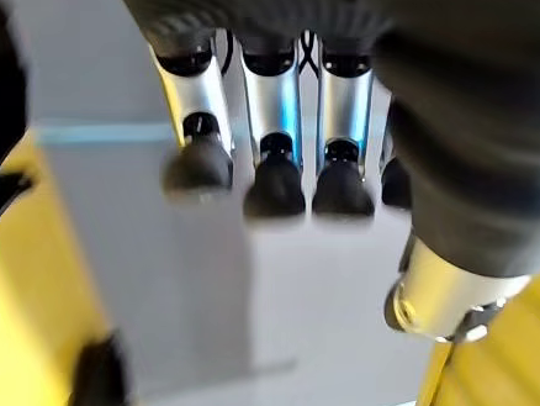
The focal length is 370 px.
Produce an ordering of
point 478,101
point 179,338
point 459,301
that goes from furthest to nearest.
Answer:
1. point 179,338
2. point 459,301
3. point 478,101

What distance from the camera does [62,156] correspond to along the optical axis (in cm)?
69.1

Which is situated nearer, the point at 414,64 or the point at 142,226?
the point at 414,64

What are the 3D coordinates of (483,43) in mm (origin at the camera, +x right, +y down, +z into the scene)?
(29, -22, 50)

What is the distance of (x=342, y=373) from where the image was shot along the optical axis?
3.685 ft

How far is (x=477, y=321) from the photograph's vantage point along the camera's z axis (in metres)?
0.083

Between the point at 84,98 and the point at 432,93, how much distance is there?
0.699m

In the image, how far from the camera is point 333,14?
0.075m

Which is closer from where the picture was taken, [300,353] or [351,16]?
[351,16]

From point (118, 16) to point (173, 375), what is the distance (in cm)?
78.6

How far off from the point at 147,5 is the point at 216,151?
0.155ft

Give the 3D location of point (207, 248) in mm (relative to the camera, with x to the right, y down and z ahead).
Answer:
(-132, 101, 835)

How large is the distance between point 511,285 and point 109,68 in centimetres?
69.5

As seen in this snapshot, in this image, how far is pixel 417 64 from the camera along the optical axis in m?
0.058

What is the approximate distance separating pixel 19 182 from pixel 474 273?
292 millimetres

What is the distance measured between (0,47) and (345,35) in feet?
0.971

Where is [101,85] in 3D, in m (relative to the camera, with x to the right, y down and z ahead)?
(-0.259, -0.181, 0.665)

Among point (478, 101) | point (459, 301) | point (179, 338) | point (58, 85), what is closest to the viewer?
point (478, 101)

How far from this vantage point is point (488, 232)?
6.1cm

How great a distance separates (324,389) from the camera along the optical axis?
1136 mm

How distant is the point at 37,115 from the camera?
25.95 inches

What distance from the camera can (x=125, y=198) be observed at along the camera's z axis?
2.447ft

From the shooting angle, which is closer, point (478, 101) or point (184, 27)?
point (478, 101)
